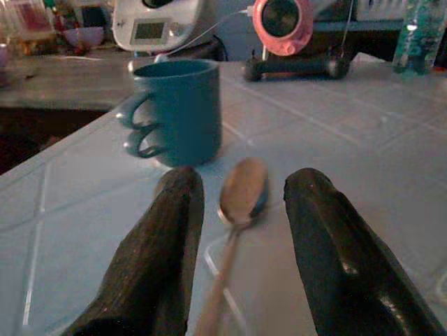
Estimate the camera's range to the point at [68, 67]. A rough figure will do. 0.90 m.
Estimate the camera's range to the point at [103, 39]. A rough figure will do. 1.06 m.
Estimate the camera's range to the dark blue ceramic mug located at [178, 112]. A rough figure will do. 0.23 m.
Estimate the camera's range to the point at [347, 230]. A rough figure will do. 0.07 m.
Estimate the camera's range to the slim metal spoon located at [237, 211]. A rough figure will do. 0.20 m.
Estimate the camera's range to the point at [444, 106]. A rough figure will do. 0.37 m.
